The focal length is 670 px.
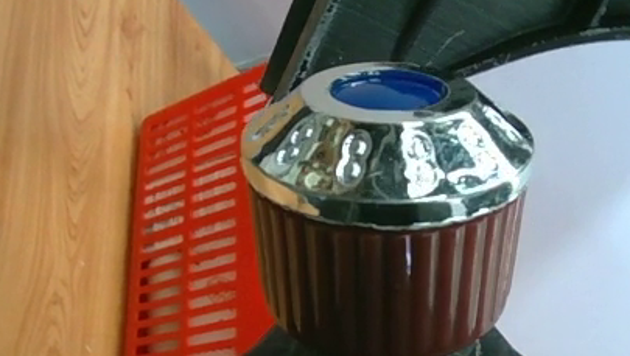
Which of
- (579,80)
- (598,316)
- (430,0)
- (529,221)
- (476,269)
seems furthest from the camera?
(579,80)

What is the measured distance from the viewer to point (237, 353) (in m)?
0.472

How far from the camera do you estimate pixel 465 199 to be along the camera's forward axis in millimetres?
75

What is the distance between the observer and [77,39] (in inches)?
23.09

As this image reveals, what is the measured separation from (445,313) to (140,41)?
649mm

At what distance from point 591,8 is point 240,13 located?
758mm

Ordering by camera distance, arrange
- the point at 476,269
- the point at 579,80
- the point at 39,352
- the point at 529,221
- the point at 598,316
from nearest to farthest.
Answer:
the point at 476,269 → the point at 39,352 → the point at 598,316 → the point at 529,221 → the point at 579,80

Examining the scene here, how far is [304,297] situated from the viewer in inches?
3.34

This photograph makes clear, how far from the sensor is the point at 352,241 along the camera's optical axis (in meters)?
0.077

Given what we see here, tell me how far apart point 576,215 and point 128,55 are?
0.506 m

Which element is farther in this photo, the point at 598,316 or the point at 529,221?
the point at 529,221

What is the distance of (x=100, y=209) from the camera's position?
55.7 cm

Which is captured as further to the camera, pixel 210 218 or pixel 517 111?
pixel 517 111

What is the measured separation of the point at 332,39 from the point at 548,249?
63.8 cm

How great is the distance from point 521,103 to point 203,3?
1.369 feet

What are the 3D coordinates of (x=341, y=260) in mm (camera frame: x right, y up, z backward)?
(3, -10, -79)

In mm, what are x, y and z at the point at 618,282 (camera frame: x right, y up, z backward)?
(333, -114, -695)

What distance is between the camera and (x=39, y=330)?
0.460 meters

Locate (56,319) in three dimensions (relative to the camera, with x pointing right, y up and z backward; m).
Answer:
(-0.178, -0.099, -0.477)

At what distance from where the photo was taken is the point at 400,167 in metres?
0.076

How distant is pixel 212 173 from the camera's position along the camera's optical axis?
561mm

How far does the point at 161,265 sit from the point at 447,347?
48.2 cm

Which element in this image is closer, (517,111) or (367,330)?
(367,330)
